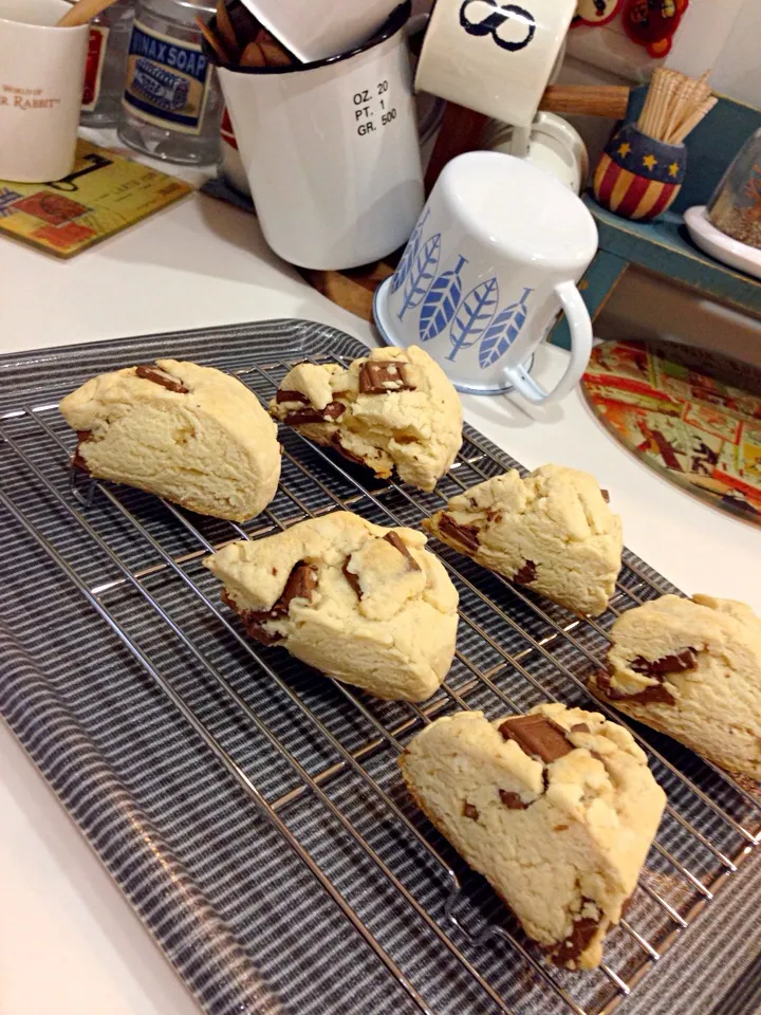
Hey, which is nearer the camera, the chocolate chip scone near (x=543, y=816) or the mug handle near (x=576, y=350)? the chocolate chip scone
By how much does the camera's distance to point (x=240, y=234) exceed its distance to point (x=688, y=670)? 17.1 centimeters
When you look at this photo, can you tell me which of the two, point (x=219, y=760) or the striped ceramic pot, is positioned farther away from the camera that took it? the striped ceramic pot
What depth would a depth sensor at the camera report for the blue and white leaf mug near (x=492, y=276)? 41.7 centimeters
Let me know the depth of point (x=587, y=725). 30.5 centimeters
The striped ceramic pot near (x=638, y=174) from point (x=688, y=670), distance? 23.6 centimeters
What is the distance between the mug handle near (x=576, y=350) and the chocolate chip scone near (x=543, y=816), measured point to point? 20.8 centimeters
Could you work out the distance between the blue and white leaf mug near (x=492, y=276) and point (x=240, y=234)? 14.4 centimeters
